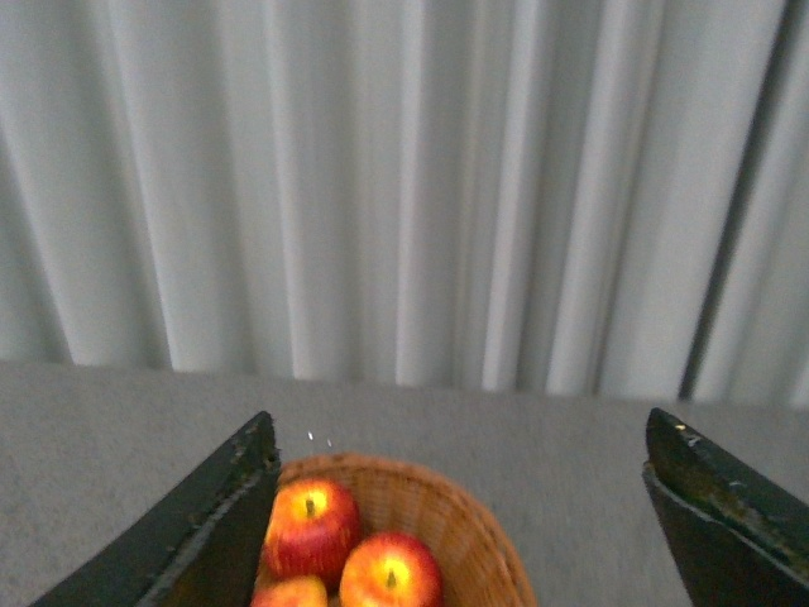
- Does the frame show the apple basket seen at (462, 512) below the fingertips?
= Yes.
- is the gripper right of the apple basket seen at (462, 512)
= No.
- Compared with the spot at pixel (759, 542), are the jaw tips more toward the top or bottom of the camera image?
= Top.
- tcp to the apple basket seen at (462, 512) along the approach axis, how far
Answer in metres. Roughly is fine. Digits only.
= 0.16
